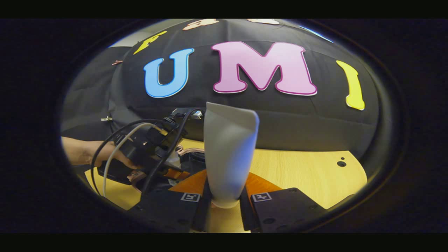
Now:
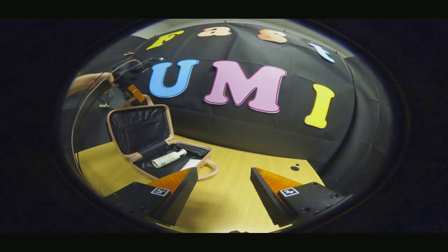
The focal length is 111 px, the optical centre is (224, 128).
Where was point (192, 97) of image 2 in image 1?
[198, 90]
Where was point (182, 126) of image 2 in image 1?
[195, 130]
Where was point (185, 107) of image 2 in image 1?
[192, 105]
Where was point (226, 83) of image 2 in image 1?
[237, 65]
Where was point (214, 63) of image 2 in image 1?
[213, 47]
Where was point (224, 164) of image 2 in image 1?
[257, 175]
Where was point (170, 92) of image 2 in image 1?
[170, 89]
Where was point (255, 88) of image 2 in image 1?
[278, 66]
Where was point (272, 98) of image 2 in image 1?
[304, 77]
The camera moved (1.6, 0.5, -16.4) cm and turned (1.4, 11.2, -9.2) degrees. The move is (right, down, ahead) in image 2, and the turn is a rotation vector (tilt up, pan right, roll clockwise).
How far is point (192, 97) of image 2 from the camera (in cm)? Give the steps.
Match in image 1: (198, 90)
Lens distortion: too large to triangulate
Depth by eye ≈ 56.5 cm
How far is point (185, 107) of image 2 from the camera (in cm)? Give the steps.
Match in image 1: (192, 105)
Lens distortion: too large to triangulate
Depth by eye ≈ 59.3 cm
